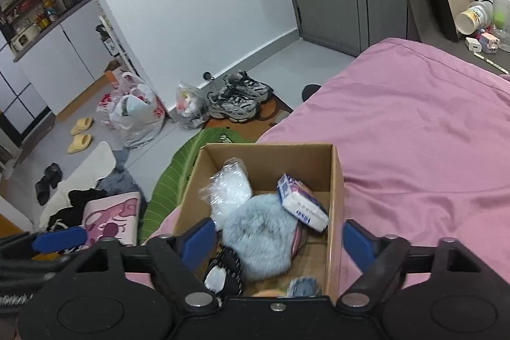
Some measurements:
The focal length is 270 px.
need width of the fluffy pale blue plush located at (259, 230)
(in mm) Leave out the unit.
70

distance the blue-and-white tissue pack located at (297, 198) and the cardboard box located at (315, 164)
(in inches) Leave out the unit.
2.3

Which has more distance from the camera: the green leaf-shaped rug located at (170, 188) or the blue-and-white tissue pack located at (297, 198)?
green leaf-shaped rug

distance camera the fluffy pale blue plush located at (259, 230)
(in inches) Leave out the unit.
10.7

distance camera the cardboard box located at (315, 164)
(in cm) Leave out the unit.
30.3

